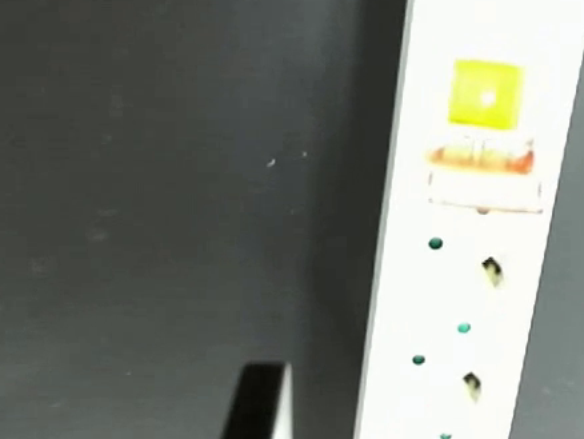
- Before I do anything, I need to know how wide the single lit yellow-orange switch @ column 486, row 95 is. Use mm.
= 20
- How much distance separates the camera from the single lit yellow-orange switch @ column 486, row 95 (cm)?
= 28.2
